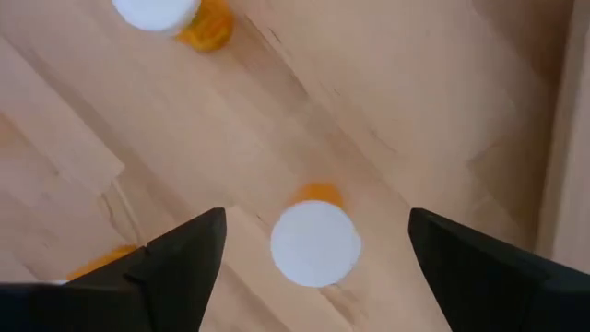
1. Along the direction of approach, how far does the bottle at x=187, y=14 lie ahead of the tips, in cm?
Along where the gripper points, the separation between its tips and the bottle at x=187, y=14 is 6.2 cm.
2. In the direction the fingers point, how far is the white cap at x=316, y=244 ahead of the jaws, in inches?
Along the tool axis, the white cap at x=316, y=244 sits beyond the tool tip by 1.2 in.
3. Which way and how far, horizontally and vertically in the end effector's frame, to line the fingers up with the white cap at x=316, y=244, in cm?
The in-plane displacement from the gripper axis to the white cap at x=316, y=244 amounts to 0.2 cm right and 3.3 cm down.
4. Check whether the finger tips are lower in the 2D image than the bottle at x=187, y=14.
Yes.
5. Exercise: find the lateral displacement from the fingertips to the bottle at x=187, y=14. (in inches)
Centering the tool tip on the bottle at x=187, y=14 calls for a sideways translation of 2.4 in left.
